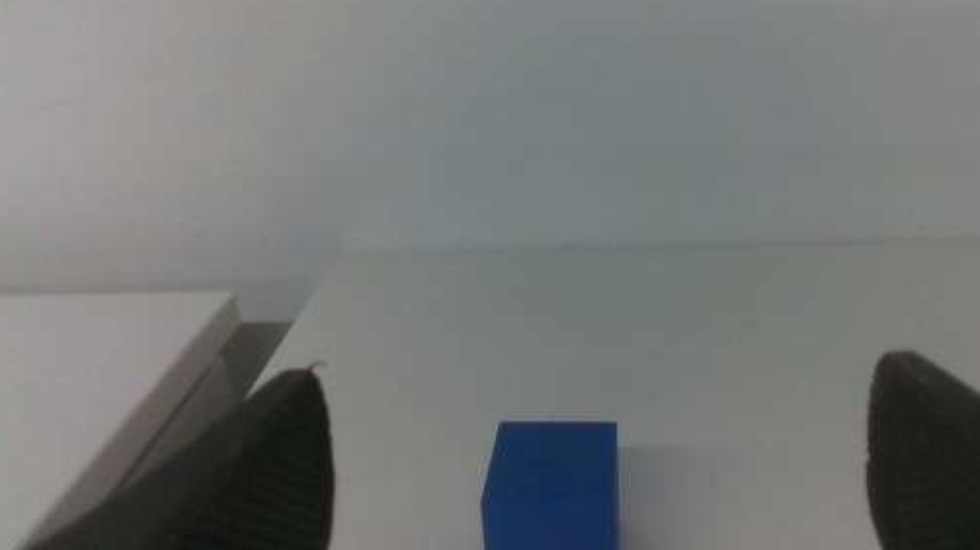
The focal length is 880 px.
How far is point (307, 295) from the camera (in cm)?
68.9
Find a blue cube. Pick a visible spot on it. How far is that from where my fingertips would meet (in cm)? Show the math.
Where the fingertips would meet: pixel (607, 415), depth ≈ 11.9 cm
Blue cube: pixel (551, 490), depth ≈ 34.4 cm
Forward = object depth − fingertip depth = 34.4 − 11.9 = 22.5 cm
Right of the fingertips ≈ -1.5 cm
Down from the fingertips ≈ 8.3 cm
Total distance = √(forward² + right² + down²) = √(22.5² + (-1.5)² + 8.3²) = 24.0 cm
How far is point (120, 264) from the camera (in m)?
0.685
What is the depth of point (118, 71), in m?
0.624
